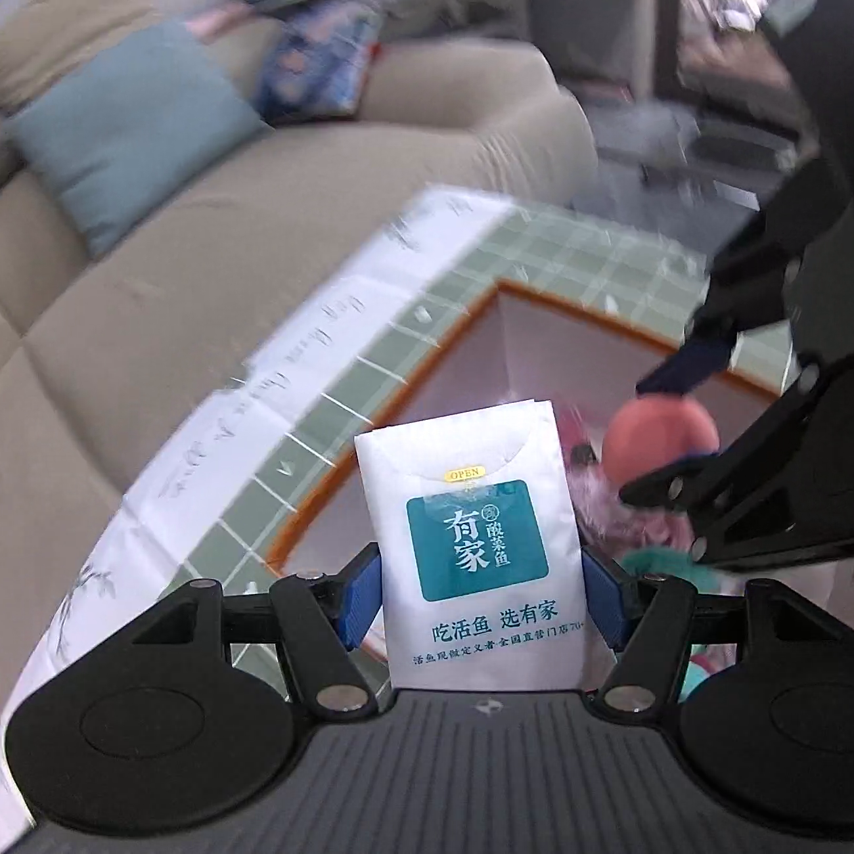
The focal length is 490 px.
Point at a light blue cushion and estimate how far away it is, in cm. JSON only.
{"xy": [130, 125], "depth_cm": 56.5}
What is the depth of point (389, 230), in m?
0.514
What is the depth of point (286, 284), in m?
0.487
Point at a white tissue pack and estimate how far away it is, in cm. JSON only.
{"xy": [466, 496], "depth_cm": 12.6}
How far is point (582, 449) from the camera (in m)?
0.317
